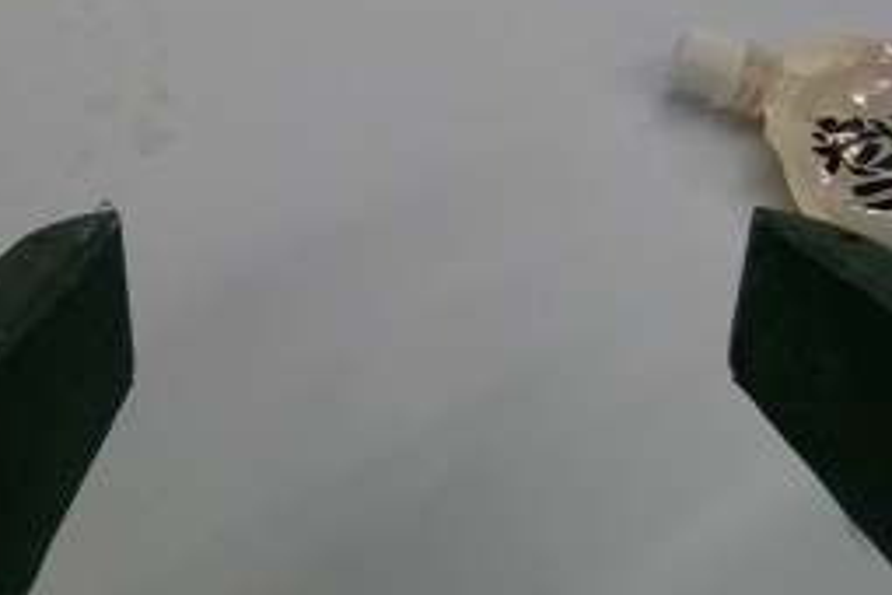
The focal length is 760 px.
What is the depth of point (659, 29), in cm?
24.8
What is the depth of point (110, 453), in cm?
16.9
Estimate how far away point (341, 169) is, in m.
0.220
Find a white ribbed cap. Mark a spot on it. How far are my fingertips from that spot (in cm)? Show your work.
Where the fingertips would meet: at (419, 249), depth ≈ 11.2 cm
White ribbed cap: at (708, 57), depth ≈ 20.9 cm
Ahead = object depth − fingertip depth = 20.9 − 11.2 = 9.7 cm
Right of the fingertips ≈ 8.9 cm
Down from the fingertips ≈ -4.7 cm
Total distance = √(ahead² + right² + down²) = √(9.7² + 8.9² + (-4.7)²) = 14.0 cm
